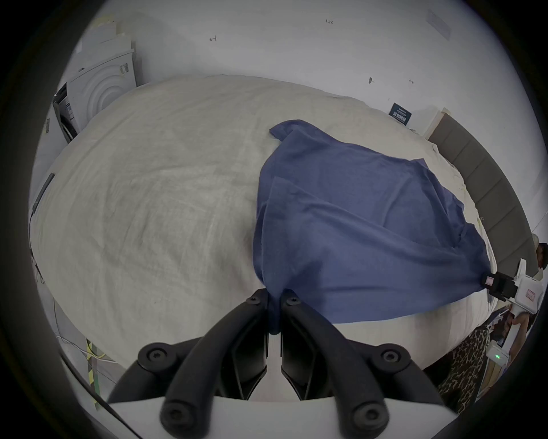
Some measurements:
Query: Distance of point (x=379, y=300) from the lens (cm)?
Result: 15.7 cm
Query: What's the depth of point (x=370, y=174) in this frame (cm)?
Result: 26.8 cm
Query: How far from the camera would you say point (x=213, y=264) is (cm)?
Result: 15.9 cm
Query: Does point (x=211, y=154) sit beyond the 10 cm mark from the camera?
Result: yes
